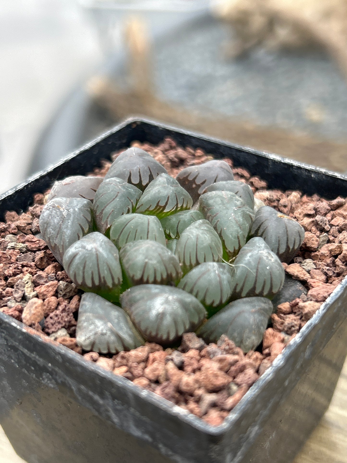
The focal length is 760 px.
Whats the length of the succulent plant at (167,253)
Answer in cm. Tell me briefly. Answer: Around 4.8 cm, longest side.
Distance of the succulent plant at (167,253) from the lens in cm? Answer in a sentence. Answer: It's about 14.5 cm away.
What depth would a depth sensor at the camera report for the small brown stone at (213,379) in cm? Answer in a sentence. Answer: The small brown stone at (213,379) sits about 13.2 cm away.
